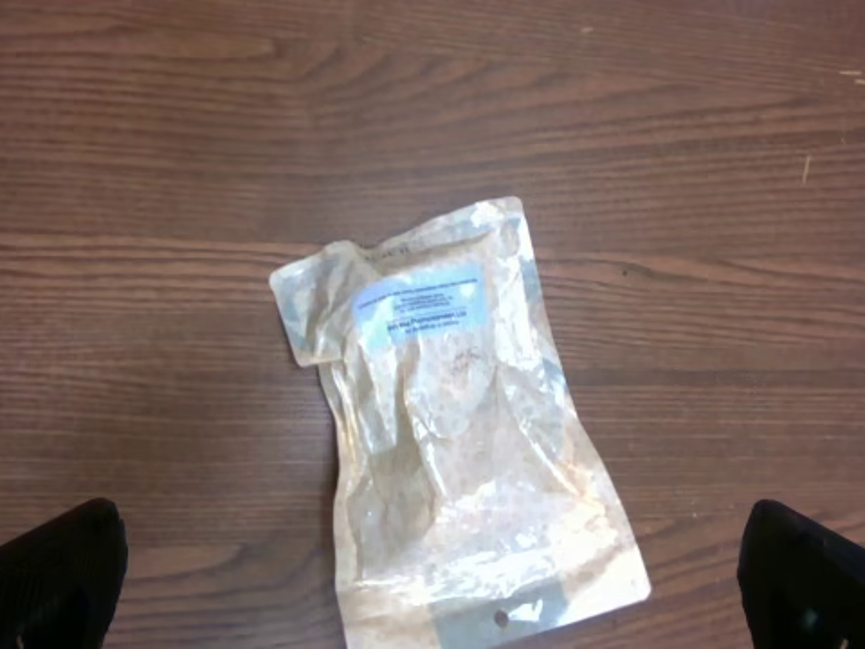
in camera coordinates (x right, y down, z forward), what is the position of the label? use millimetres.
(2, -12, 307)
